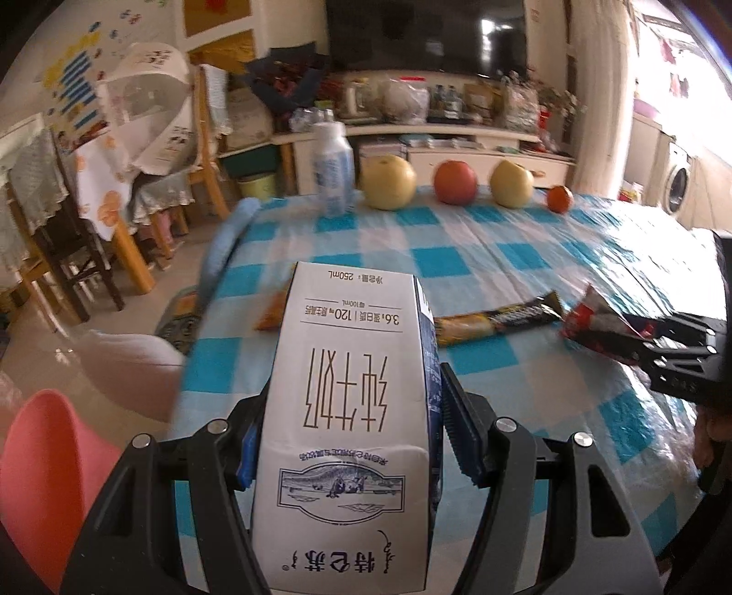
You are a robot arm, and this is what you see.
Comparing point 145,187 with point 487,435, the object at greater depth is point 145,187.
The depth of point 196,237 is 138.5 centimetres.
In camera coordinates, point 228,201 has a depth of 137.5 centimetres.
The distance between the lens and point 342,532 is 5.9 centimetres.
